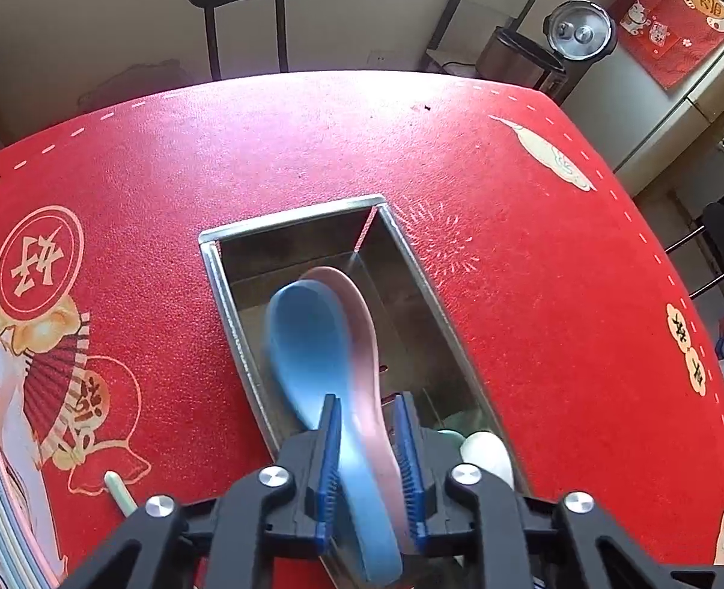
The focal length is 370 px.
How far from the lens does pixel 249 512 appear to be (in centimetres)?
6.5

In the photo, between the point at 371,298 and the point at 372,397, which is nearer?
the point at 372,397

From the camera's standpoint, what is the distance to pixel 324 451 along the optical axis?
8.9cm

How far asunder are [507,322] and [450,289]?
4.6cm

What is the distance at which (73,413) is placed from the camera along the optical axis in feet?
0.45

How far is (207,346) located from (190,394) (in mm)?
26

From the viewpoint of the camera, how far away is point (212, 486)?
145mm

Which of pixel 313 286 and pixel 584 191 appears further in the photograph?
pixel 584 191

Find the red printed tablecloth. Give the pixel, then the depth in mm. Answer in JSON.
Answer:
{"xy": [546, 302], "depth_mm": 252}

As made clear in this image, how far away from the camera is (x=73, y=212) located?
184 mm

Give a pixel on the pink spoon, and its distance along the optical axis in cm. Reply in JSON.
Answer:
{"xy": [362, 350], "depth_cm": 16.6}

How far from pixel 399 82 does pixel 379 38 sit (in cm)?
94.2

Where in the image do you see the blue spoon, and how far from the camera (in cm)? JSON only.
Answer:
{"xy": [312, 350], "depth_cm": 16.1}

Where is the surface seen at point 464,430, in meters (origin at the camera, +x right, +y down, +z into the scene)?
(0.051, 0.066, 0.168)

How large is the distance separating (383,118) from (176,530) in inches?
12.53

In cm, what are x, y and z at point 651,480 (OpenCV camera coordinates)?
(24.2, 15.0, 20.8)

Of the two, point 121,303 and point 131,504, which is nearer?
point 131,504

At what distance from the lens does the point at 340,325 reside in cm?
16.7

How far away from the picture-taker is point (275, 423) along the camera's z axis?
0.424 feet

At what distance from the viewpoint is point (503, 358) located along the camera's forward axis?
8.64 inches
